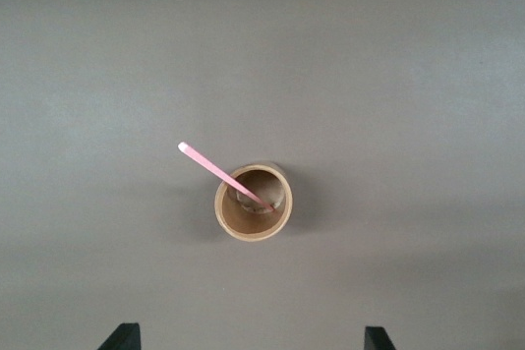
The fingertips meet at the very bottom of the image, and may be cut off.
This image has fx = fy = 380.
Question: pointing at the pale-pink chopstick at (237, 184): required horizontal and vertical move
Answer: 3.2 cm left and 4.4 cm up

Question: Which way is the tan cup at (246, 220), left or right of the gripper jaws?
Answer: left

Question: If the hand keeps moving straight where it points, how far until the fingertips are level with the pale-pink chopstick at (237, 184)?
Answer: 24.1 cm

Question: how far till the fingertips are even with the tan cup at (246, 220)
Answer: 29.9 cm

